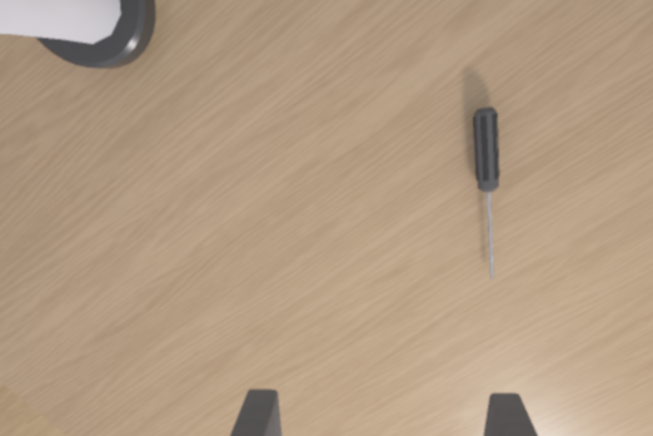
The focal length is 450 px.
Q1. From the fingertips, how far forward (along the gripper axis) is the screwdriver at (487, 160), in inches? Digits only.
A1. 9.8

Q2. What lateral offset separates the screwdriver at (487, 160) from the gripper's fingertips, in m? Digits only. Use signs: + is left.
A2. -0.085

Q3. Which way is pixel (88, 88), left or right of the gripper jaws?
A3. left

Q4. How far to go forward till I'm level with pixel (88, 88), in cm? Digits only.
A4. 26.6

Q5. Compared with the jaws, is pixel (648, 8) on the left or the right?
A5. right

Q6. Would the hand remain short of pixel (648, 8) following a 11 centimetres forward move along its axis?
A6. Yes

